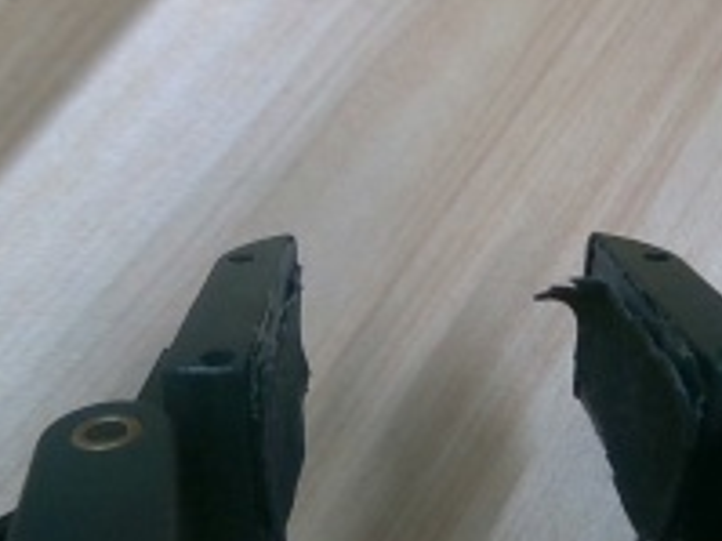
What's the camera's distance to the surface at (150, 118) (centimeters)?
13.4
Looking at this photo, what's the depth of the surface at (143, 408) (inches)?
2.9
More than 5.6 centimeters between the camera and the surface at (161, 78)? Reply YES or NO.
YES
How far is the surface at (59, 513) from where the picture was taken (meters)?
0.062
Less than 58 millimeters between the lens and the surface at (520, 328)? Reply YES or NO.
NO
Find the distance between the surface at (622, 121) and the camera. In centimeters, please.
14.0
